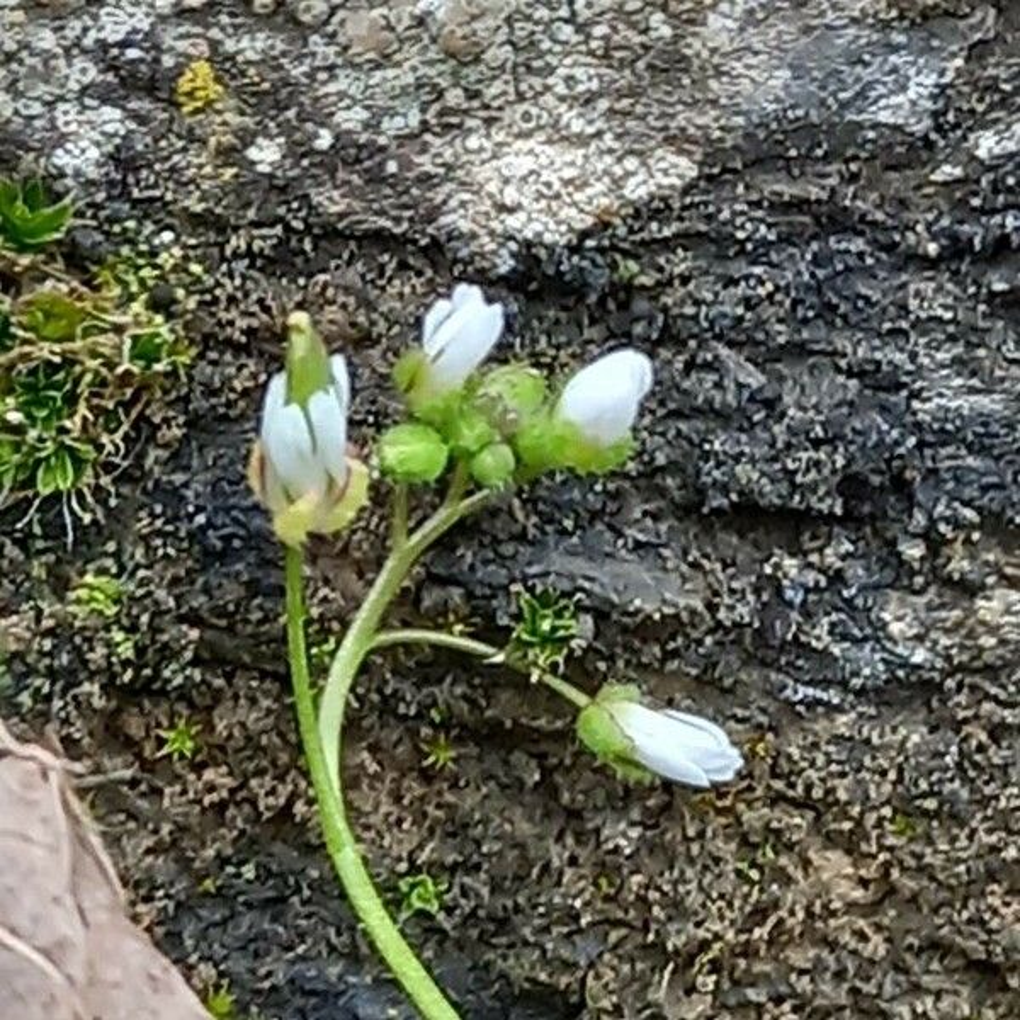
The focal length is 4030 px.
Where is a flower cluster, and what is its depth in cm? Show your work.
Position in the image: (492, 454)
Endpoints: (294, 315), (740, 757)
Apparent size = √((740 - 294)² + (757 - 315)²) = 628 px
Actual size ≈ 1.1 cm
Distance = focal length × actual size / apparent size = 4030 × 1.1 / 628 = 7.1 cm
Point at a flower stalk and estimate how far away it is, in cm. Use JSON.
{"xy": [342, 828], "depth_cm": 7.4}
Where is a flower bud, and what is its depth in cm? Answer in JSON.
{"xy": [306, 442], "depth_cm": 7.2}
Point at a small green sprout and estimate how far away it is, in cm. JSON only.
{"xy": [544, 629], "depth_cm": 7.6}
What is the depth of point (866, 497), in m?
0.08
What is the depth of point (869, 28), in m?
0.08
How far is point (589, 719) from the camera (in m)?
0.07
